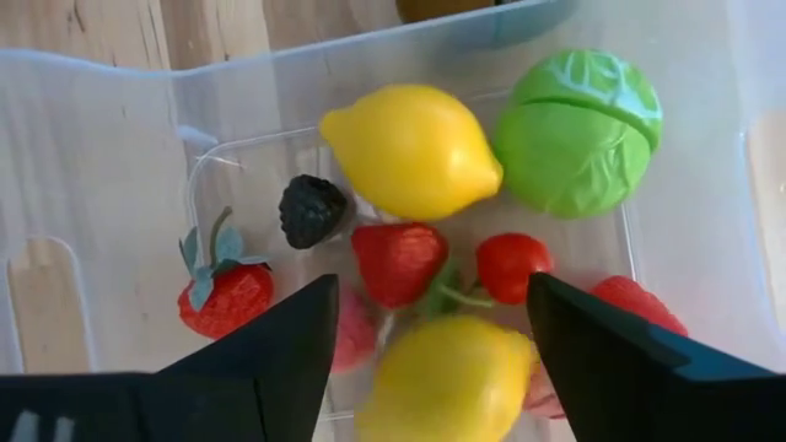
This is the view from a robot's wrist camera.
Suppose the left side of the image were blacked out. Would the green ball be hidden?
No
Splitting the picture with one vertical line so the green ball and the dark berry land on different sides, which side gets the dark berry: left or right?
Left
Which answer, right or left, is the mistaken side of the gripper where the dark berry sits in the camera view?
Right
